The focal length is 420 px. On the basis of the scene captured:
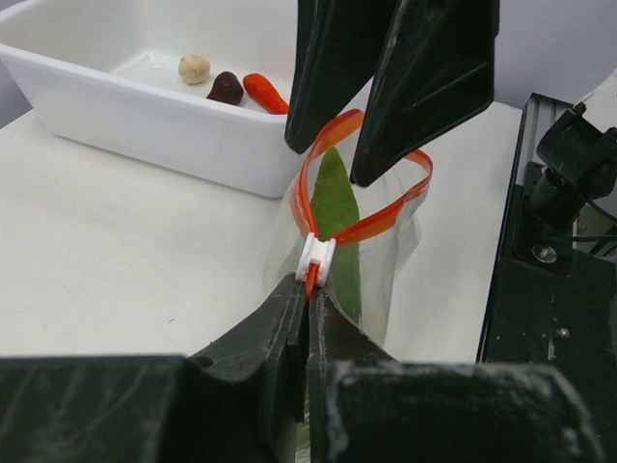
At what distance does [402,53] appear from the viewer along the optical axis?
0.170m

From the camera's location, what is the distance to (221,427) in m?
0.049

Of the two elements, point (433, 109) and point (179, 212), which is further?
point (179, 212)

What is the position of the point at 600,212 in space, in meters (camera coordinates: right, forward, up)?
(0.407, 0.565, 0.026)

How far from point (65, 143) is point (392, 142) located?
21.75 inches

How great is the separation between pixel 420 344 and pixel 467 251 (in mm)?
149

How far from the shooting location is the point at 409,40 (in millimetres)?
168

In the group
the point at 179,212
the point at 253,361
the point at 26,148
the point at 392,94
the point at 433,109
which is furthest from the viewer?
the point at 26,148

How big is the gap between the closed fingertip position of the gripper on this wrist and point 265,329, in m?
0.055

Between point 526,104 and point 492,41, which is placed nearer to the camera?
point 492,41

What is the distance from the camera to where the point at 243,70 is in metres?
0.717

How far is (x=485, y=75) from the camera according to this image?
0.627 feet

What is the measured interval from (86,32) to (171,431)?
0.735 m

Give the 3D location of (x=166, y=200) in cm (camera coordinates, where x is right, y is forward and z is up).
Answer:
(-17.9, 53.4, 3.9)

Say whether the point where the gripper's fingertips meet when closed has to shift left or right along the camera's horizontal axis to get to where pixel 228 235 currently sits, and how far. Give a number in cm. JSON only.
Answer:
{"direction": "left", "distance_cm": 9.5}

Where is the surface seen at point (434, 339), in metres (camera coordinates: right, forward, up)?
(0.133, 0.434, -0.113)

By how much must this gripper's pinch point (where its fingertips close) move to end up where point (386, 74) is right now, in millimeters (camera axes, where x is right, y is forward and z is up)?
(32, 26, 84)

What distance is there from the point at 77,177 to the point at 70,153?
0.051 metres

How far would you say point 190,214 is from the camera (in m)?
0.521

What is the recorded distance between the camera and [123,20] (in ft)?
2.251

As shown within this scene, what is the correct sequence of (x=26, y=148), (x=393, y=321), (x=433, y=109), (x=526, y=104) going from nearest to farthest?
(x=433, y=109) → (x=393, y=321) → (x=26, y=148) → (x=526, y=104)

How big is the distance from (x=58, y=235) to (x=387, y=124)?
0.449 meters

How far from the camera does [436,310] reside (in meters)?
0.456

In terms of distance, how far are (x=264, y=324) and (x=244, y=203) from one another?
0.450 m

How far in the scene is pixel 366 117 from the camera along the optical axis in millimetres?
183

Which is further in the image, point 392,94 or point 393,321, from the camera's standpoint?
point 393,321

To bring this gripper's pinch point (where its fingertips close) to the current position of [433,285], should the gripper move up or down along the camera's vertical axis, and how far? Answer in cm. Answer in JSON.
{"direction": "down", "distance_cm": 4.4}
